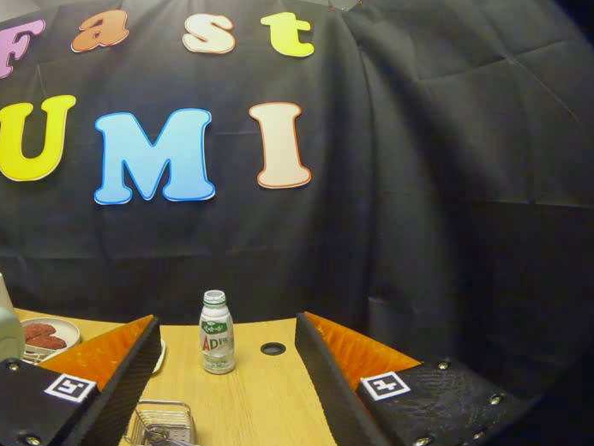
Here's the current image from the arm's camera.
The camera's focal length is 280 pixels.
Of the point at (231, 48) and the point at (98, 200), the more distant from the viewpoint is the point at (231, 48).
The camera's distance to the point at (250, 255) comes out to 79.1 cm.
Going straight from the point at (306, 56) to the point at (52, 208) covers 100.9 cm.
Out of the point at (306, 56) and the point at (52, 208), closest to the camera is the point at (52, 208).
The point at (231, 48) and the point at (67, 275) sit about 97.3 cm from each other.
